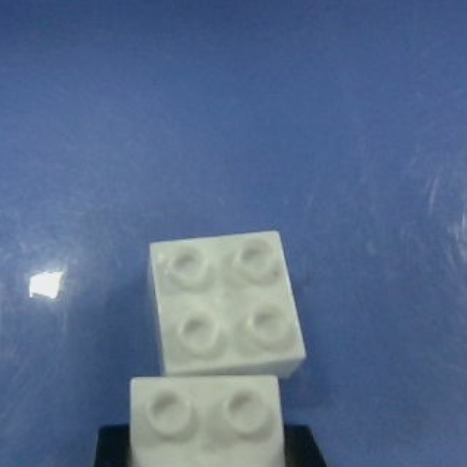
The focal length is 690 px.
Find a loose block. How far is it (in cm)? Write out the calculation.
Pixel: (225, 300)
Endpoints: (219, 237), (234, 375)
Span in pixels = sqrt((234 - 219)**2 + (375 - 237)**2) = 139 px
True span ~ 3.3 cm
Distance from the camera = focal length * true span / span in pixels = 690 * 3.3 / 139 = 16.4 cm
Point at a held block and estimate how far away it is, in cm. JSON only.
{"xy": [209, 451], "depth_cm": 14.2}
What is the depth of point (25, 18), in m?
0.221
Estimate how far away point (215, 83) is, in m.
0.212
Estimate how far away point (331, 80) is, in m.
0.214
